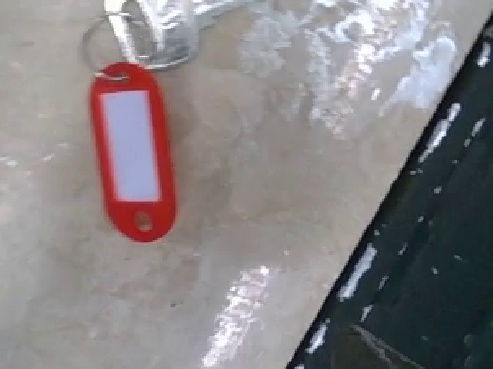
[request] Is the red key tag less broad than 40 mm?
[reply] Yes
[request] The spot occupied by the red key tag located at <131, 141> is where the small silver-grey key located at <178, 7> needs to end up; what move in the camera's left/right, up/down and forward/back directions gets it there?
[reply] Left by 13 mm, down by 35 mm, forward by 4 mm
